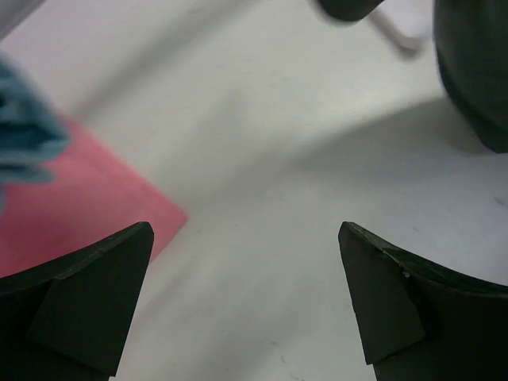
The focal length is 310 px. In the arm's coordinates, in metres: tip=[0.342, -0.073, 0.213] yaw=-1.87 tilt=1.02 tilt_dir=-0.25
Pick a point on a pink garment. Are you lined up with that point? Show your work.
Pink garment: at (98, 196)
Spot straight below the gripper: (268, 232)
Error right in the image ≈ -0.209 m
Error up in the image ≈ 0.046 m
Image right, in the arm's axes = (cos(yaw), sin(yaw)) = (cos(-1.87), sin(-1.87)) = (-0.295, -0.956)
Image up, in the arm's axes = (-sin(yaw), cos(yaw)) = (0.956, -0.295)
Move = error right · image right + error up · image up = -0.209 · (-0.295, -0.956) + 0.046 · (0.956, -0.295) = (0.106, 0.186) m
Target = tip + move = (0.342, -0.073) + (0.106, 0.186) = (0.448, 0.113) m
Distance to move = √(0.106² + 0.186²) = 0.214 m
Lined up (within 0.02 m)? 0.214 ≥ 0.02, so no
